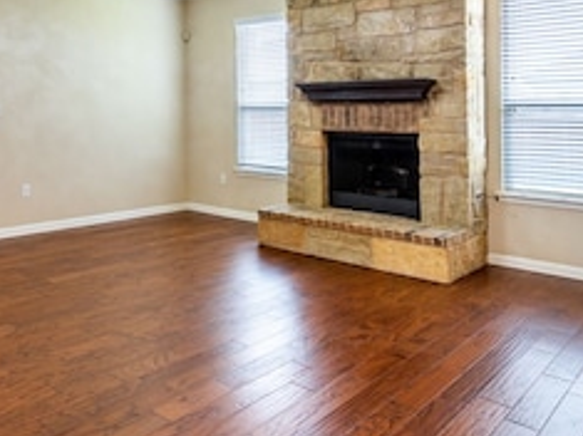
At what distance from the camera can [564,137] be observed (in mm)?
4650

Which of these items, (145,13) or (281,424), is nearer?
(281,424)

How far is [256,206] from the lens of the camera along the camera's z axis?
6.46m

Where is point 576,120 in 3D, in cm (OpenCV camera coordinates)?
(192, -75, 457)

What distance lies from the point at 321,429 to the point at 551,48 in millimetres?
3448

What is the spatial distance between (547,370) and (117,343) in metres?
1.98

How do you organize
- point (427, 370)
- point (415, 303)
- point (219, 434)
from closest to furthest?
point (219, 434) < point (427, 370) < point (415, 303)

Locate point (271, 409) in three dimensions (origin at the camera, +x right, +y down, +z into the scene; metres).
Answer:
(-0.12, 0.72, 2.50)

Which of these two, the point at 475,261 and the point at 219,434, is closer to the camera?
the point at 219,434

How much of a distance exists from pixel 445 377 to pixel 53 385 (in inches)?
66.9

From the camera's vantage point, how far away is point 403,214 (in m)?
5.03

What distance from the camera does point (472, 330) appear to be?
11.6ft

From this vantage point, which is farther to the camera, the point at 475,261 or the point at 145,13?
the point at 145,13

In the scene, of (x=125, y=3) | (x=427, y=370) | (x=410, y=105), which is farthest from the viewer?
(x=125, y=3)

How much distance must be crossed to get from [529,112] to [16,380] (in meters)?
3.94

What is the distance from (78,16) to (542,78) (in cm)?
416

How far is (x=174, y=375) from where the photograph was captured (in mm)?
2727

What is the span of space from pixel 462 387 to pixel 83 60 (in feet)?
15.1

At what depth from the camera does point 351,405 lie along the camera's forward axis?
102 inches

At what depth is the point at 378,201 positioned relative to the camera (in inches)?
203

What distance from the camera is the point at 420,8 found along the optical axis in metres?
4.54

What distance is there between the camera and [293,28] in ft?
17.1

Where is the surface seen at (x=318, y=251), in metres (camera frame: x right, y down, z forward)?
(0.15, 0.22, 4.96)
